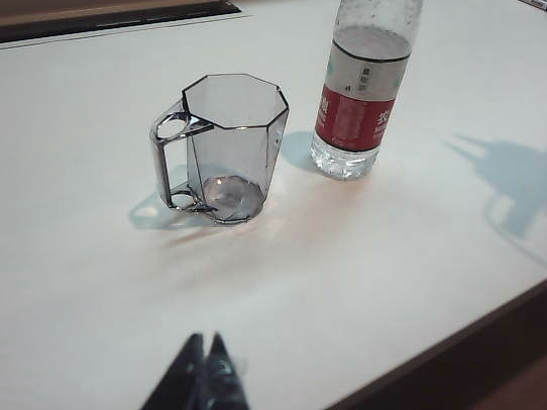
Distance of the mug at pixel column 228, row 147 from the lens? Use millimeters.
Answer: 330 millimeters.
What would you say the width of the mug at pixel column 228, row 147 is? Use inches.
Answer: 3.9 inches.
